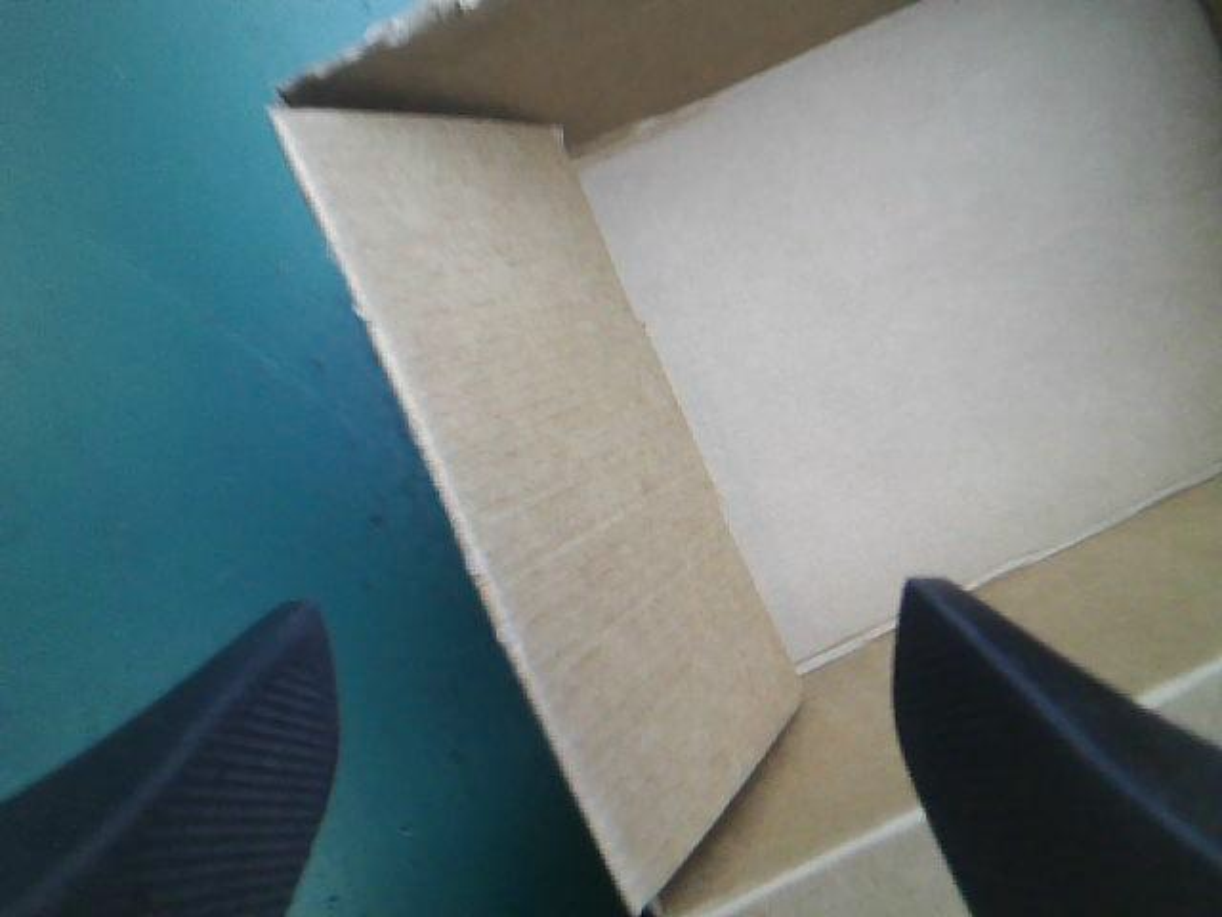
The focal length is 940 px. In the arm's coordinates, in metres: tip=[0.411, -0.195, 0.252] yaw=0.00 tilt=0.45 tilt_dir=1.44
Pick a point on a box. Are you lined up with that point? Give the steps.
Box: at (774, 310)
Going straight down, the gripper lands at: (575, 562)
Gap right in the picture ≈ 0.065 m
Gap up in the picture ≈ 0.078 m
Picture right, in the arm's axes = (cos(yaw), sin(yaw)) = (cos(0.00), sin(0.00)) = (1.000, 0.000)
Picture up, in the arm's axes = (-sin(yaw), cos(yaw)) = (0.000, 1.000)
Move = gap right * picture right + gap up * picture up = 0.065 * (1.000, 0.000) + 0.078 * (0.000, 1.000) = (0.065, 0.078) m
Target = tip + move = (0.411, -0.195) + (0.065, 0.078) = (0.476, -0.117) m
Length of the move = sqrt(0.065^2 + 0.078^2) = 0.102 m
Lined up (within 0.02 m)? 0.102 >= 0.02, so no
